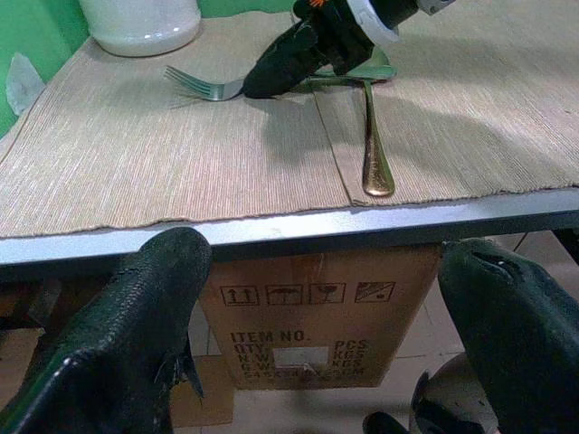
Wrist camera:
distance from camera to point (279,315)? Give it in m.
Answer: 0.534 m
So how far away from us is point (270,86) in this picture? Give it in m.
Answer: 0.287 m
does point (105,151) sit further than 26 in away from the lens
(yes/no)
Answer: no
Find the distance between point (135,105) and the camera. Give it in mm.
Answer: 302 mm
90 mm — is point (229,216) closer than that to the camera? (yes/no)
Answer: no
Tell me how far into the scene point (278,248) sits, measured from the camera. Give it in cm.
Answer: 21.2 cm
